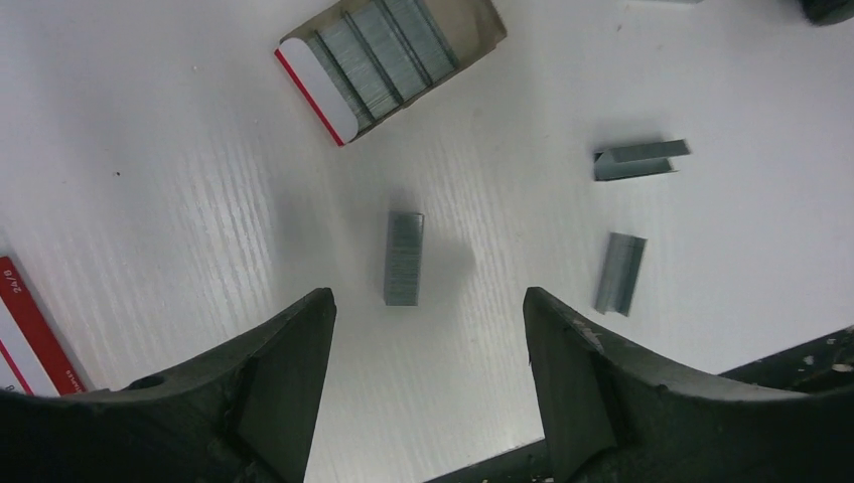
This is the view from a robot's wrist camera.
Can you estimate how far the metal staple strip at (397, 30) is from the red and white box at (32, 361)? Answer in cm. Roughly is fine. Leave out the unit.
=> 17
